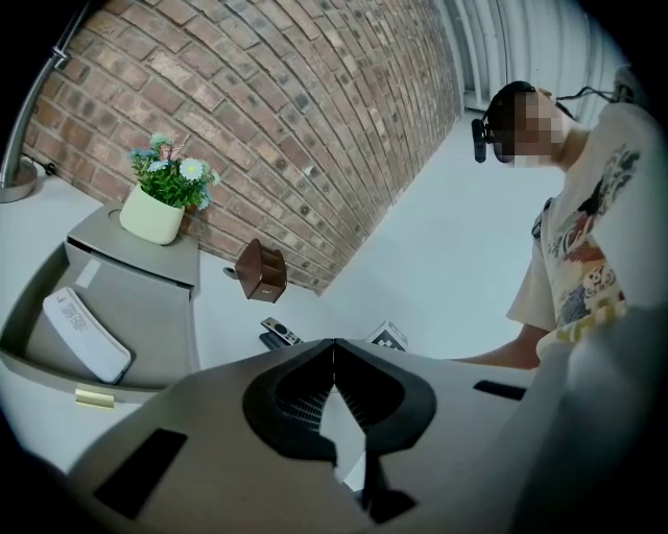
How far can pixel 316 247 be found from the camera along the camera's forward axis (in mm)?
696

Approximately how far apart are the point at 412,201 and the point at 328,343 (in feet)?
3.163

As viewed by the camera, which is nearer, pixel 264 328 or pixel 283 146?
pixel 264 328

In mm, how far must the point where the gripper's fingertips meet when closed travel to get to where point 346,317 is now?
746

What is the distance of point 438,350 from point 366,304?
0.403 metres

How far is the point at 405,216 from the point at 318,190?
54.3 cm

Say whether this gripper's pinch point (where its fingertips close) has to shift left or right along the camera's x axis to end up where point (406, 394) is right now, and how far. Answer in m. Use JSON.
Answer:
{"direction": "right", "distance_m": 0.020}

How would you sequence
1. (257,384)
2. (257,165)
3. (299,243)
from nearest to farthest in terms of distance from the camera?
(257,384), (257,165), (299,243)

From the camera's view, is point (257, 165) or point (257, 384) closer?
point (257, 384)

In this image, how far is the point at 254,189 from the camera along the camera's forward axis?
406mm

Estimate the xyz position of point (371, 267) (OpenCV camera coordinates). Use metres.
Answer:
(0.208, 0.017, 0.838)

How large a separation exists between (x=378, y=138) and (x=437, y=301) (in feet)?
2.495

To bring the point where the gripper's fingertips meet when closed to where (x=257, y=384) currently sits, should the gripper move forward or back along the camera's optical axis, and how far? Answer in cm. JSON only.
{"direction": "back", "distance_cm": 5.7}

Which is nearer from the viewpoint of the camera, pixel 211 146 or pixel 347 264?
pixel 211 146

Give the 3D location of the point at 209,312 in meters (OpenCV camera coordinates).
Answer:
(-0.244, 0.095, 0.259)

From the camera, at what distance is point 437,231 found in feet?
2.355

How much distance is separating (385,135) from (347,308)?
0.860 meters

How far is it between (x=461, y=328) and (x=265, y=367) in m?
0.786

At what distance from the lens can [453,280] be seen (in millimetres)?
619

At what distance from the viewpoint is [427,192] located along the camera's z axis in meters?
0.800

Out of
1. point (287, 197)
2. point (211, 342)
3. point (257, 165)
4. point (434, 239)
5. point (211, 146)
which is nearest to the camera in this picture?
point (211, 342)

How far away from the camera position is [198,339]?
0.646ft

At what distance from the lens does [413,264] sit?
73.4 centimetres

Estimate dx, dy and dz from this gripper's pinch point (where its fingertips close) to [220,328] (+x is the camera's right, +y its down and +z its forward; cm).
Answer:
(-22.0, 6.8, 14.2)

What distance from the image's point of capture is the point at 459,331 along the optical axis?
1.767 feet

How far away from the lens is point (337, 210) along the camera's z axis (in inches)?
25.45

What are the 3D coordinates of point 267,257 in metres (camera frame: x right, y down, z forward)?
(-0.201, -0.023, 0.469)
